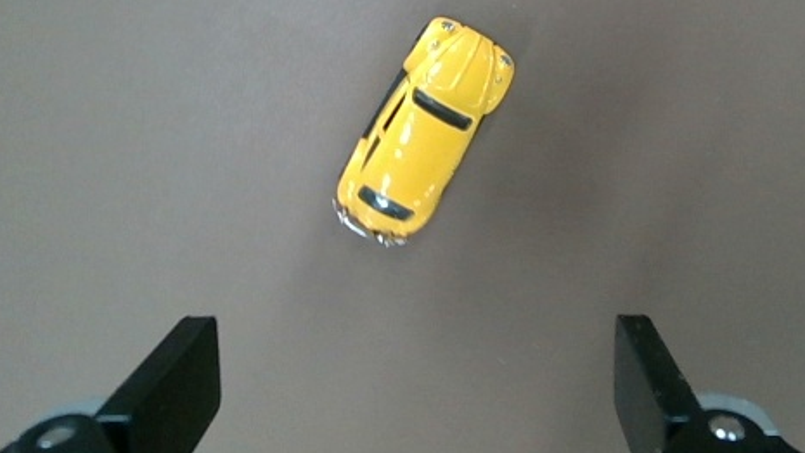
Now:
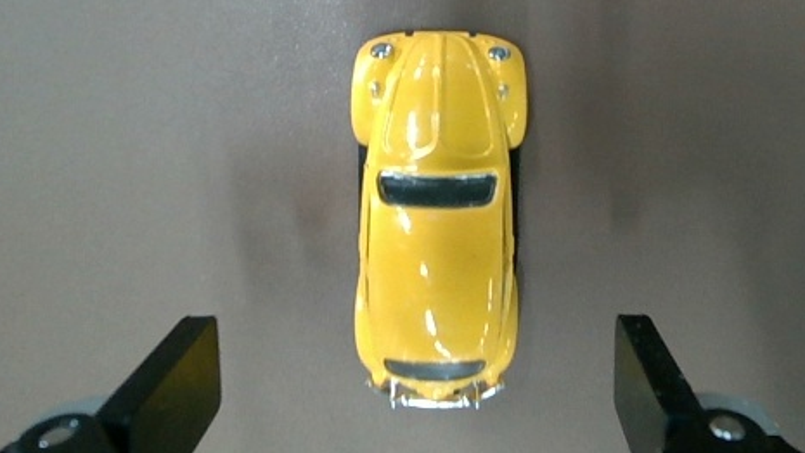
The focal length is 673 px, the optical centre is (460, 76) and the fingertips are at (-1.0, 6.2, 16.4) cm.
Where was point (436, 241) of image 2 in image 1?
[427, 136]
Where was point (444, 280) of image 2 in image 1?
[420, 158]
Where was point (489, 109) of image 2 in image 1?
[486, 85]
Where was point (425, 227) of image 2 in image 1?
[425, 126]
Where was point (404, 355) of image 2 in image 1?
[374, 187]
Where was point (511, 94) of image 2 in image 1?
[500, 84]
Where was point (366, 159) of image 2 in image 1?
[405, 78]
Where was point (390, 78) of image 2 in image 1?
[445, 43]
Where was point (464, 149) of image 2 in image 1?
[464, 98]
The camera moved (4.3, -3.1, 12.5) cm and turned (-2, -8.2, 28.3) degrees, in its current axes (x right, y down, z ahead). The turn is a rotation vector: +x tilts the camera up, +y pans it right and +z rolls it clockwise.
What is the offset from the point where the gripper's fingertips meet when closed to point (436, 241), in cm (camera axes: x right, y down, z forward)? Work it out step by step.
Same point in image 1: (427, 136)
Lens distortion: small
Corrected for the turn = (427, 136) rotated by (2, 8.2, -28.3) degrees = (547, 99)
Shift in y = 99 − 241 = -142 px
Pixels from centre = 99 − 76 = 23 px
Depth = (focal length × move down − pixels from centre × move ahead) / shift = (673 × (-3.1) − 23 × 12.5) / (-142) = (-2086.3 − 287.5) / (-142) = -2373.8 / (-142) = 16.7 cm
Right of the camera = (x − centre x) × depth / focal length = (436 − 460) × 16.7 / 673 = -0.6 cm
Down from the camera = (y − centre y) × depth / focal length = (241 − 76) × 16.7 / 673 = 4.1 cm
From the fingertips = (right, down, depth) − fingertips = (-0.6, 4.1, 16.7) − (-1.0, 6.2, 16.4) = (0.4, -2.1, 0.3) cm
Would closing now pinch that exact spot? no
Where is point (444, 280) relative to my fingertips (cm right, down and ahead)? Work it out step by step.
Same point in image 1: (420, 158)
Lens distortion: small
Corrected for the turn = (420, 158) rotated by (2, 8.2, -28.3) degrees = (551, 121)
Shift in y = 121 − 280 = -159 px
Pixels from centre = 121 − 76 = 45 px
Depth = (focal length × move down − pixels from centre × move ahead) / shift = (673 × (-3.1) − 45 × 12.5) / (-159) = (-2086.3 − 562.5) / (-159) = -2648.8 / (-159) = 16.7 cm
Right of the camera = (x − centre x) × depth / focal length = (444 − 460) × 16.7 / 673 = -0.4 cm
Down from the camera = (y − centre y) × depth / focal length = (280 − 76) × 16.7 / 673 = 5.1 cm
From the fingertips = (right, down, depth) − fingertips = (-0.4, 5.1, 16.7) − (-1.0, 6.2, 16.4) = (0.6, -1.1, 0.3) cm
Would closing now pinch that exact spot? maybe
